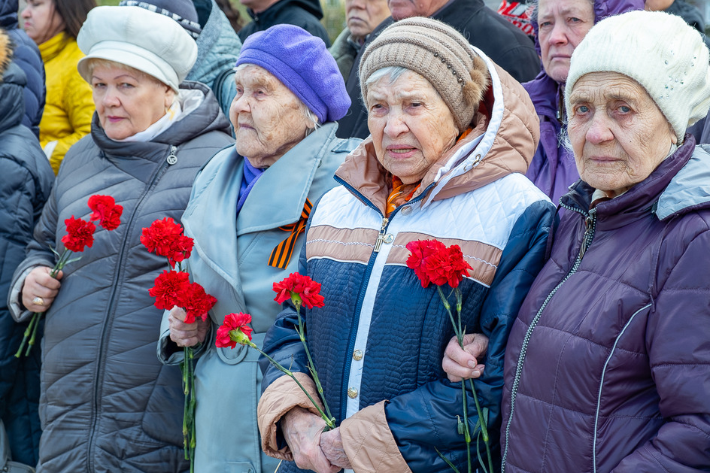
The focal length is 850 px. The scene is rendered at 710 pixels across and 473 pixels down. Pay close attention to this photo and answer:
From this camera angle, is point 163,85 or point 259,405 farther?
point 163,85

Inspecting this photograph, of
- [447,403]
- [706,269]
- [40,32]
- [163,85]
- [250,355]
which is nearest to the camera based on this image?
[706,269]

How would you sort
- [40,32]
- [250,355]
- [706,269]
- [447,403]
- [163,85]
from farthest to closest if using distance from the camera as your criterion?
1. [40,32]
2. [163,85]
3. [250,355]
4. [447,403]
5. [706,269]

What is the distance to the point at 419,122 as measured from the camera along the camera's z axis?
263 cm

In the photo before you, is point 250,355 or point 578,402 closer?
point 578,402

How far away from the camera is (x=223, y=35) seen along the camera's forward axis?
523 cm

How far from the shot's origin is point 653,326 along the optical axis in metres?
1.97

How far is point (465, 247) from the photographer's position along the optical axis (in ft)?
8.24

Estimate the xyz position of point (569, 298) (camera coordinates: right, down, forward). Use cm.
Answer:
(55, 16, 215)

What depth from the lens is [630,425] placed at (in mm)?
2005

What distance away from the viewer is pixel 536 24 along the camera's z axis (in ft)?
14.0

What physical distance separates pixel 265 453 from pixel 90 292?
1.22 metres

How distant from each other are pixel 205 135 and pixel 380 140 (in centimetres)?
139

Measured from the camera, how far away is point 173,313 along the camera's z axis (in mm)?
3186

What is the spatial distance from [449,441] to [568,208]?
735mm

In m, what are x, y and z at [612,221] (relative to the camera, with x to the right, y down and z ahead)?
(0.66, -0.04, 2.17)

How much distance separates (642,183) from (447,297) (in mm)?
637

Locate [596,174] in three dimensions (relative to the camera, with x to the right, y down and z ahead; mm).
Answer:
(633, -163, 2205)

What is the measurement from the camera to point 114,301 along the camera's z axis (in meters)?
3.53

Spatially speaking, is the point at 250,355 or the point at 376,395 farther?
the point at 250,355

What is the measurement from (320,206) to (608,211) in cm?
108

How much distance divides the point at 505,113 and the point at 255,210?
1049 millimetres

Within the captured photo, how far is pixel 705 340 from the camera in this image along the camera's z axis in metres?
1.90
